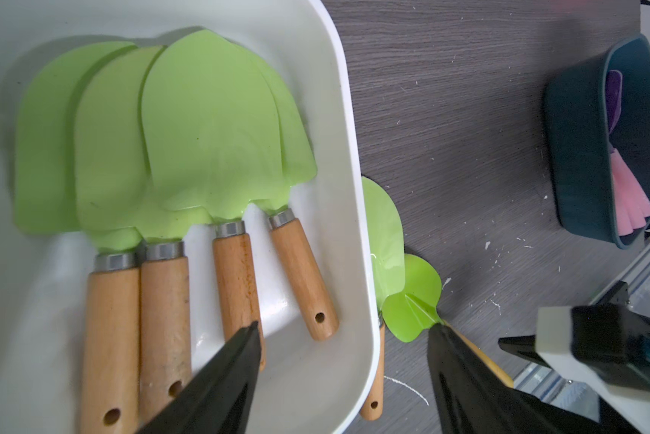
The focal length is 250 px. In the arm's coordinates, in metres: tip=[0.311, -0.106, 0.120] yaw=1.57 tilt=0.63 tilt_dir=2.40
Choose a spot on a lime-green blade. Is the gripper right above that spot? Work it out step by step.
Lime-green blade: at (210, 125)
Going straight down, the gripper lands at: (286, 280)
Gap right in the picture ≈ -0.042 m
Gap up in the picture ≈ 0.089 m
Picture right, in the arm's axes = (cos(yaw), sin(yaw)) = (cos(1.57), sin(1.57)) = (0.001, 1.000)
Picture up, in the arm's axes = (-sin(yaw), cos(yaw)) = (-1.000, 0.001)
Move = gap right · picture right + gap up · picture up = -0.042 · (0.001, 1.000) + 0.089 · (-1.000, 0.001) = (-0.089, -0.042) m
Goal = tip + move = (0.311, -0.106) + (-0.089, -0.042) = (0.222, -0.148) m
Distance to move = √((-0.089)² + (-0.042)²) = 0.098 m
Lined up (within 0.02 m)? 0.098 ≥ 0.02, so no
